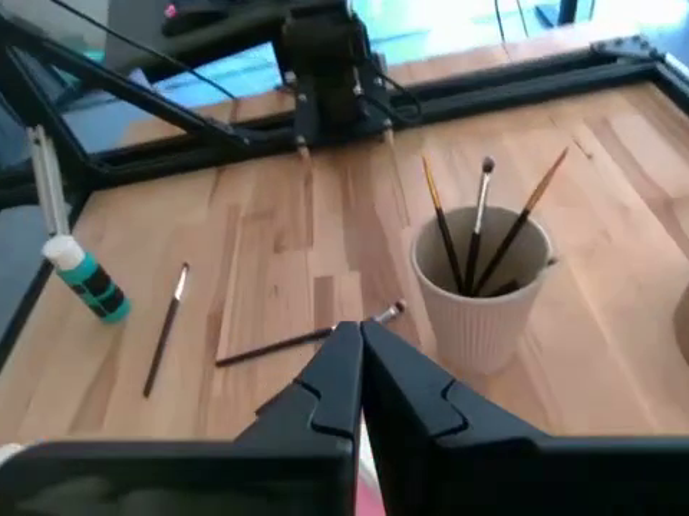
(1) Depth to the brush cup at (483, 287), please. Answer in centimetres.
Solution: 33.0 cm
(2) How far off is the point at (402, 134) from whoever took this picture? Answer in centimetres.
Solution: 58.1 cm
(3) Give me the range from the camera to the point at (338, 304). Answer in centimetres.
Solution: 41.9 cm
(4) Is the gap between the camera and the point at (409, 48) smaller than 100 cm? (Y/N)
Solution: N
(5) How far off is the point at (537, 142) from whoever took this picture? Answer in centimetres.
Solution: 52.0 cm
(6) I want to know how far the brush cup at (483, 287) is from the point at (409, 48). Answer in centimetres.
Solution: 255.2 cm
